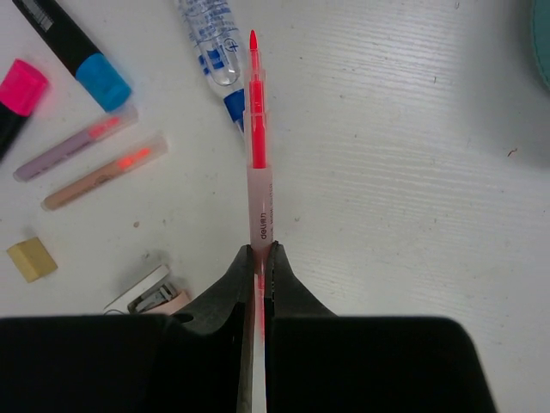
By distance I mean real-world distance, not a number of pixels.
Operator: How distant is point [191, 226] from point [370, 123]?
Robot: My estimate is 153 mm.
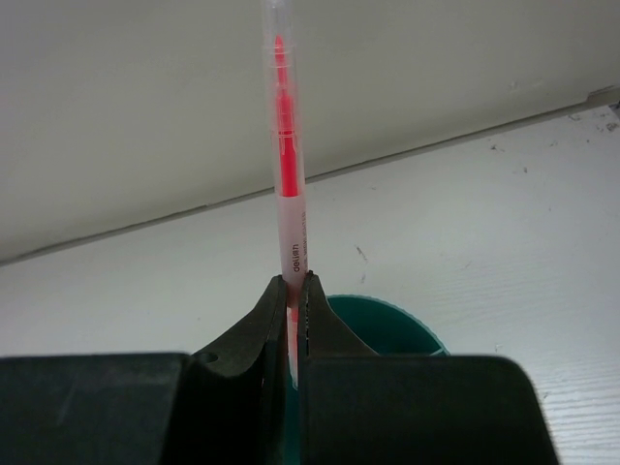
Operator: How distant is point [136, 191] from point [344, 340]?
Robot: My estimate is 512 mm.
